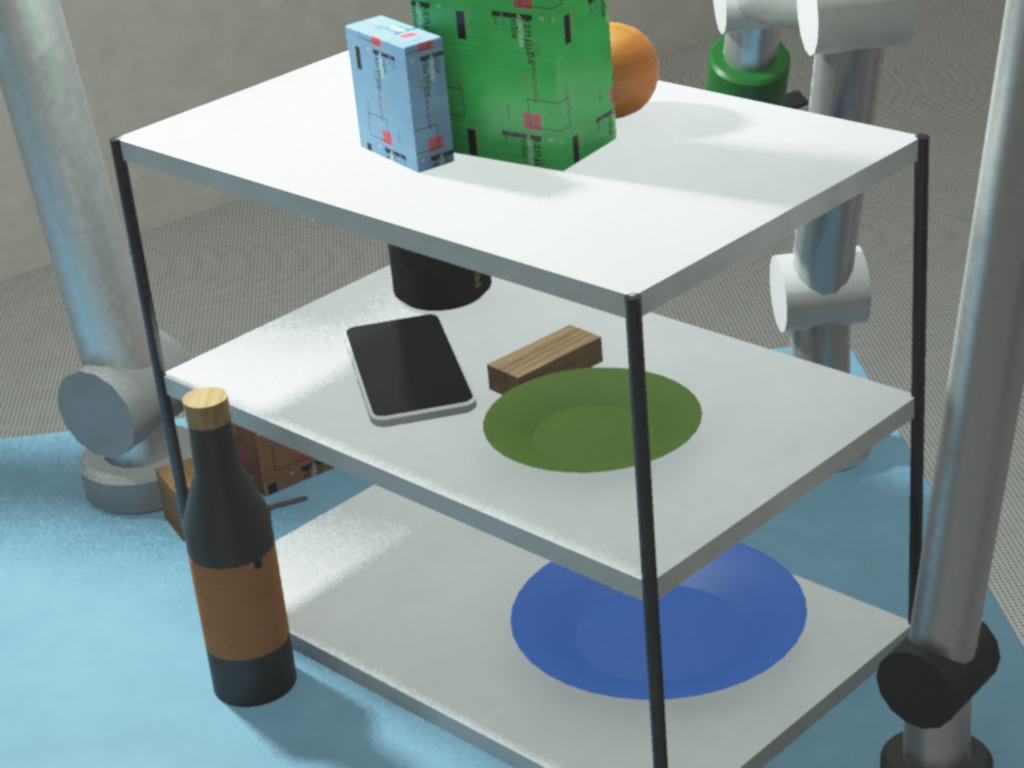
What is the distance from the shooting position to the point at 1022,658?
1.334 meters

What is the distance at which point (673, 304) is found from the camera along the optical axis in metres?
3.785

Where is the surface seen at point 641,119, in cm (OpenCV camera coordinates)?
(8.4, -17.2, 126.0)

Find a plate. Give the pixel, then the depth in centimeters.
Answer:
(588, 420), 127.2 centimeters

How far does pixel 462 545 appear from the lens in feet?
4.910

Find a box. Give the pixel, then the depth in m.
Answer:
(400, 93), 1.190 m

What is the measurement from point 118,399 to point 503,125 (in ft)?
1.652

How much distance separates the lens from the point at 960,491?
1076 millimetres

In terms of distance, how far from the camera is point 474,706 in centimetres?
131.3

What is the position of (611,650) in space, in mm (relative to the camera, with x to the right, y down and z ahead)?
(69, 186, 1350)

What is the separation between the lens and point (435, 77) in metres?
1.189

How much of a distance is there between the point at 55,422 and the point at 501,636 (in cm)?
232.9

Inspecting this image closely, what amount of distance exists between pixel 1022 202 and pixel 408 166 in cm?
40.1

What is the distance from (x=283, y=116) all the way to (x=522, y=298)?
0.800 ft

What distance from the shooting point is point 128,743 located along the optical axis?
1332 mm

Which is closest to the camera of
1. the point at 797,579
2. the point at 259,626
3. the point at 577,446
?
the point at 577,446

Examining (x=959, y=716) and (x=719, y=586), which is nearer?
(x=959, y=716)

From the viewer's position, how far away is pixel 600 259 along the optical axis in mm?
1066

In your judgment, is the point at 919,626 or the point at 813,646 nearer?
the point at 919,626
